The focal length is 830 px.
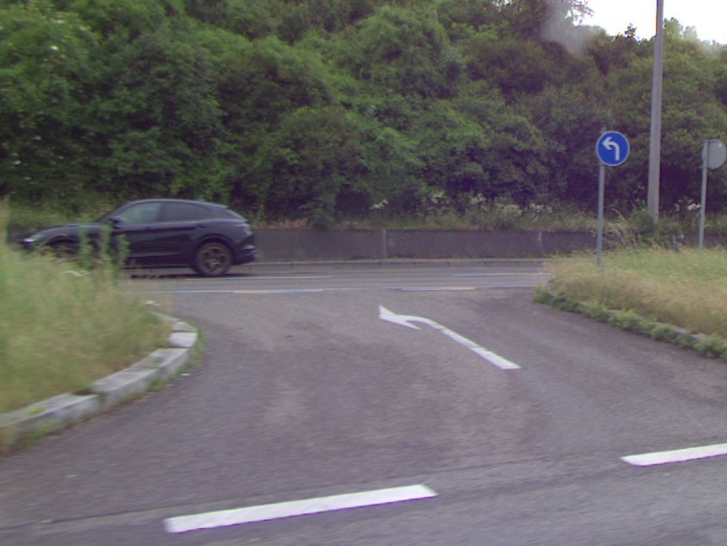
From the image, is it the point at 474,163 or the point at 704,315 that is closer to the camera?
the point at 704,315

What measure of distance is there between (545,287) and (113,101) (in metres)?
13.5

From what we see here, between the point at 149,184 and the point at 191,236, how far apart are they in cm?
517

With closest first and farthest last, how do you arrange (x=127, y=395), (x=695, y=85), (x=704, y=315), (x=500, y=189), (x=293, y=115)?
(x=127, y=395) < (x=704, y=315) < (x=293, y=115) < (x=500, y=189) < (x=695, y=85)

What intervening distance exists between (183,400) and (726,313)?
6736 millimetres

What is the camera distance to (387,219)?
2407 centimetres

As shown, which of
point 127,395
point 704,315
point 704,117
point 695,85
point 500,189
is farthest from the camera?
point 695,85

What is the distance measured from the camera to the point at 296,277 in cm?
1665

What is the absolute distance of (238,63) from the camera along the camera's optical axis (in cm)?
2452

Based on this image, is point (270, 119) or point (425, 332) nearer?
point (425, 332)

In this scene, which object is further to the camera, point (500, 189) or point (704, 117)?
point (704, 117)

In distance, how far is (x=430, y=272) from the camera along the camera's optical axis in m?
18.3

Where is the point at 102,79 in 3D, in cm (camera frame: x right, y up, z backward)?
(-675, 492, -2356)

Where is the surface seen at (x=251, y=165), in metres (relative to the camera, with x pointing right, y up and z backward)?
(-2.95, 2.84, -23.56)

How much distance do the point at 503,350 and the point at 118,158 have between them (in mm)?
15333

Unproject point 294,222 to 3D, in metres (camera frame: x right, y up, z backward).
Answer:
(-1.77, 1.29, -22.96)

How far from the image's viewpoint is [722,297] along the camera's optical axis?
404 inches

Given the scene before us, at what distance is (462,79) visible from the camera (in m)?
28.1

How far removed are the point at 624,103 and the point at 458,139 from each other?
8.26 m

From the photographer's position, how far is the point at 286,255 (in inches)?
871

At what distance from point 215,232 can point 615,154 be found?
880 cm

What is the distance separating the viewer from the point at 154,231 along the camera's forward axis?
18319 millimetres

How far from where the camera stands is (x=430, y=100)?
86.1 ft
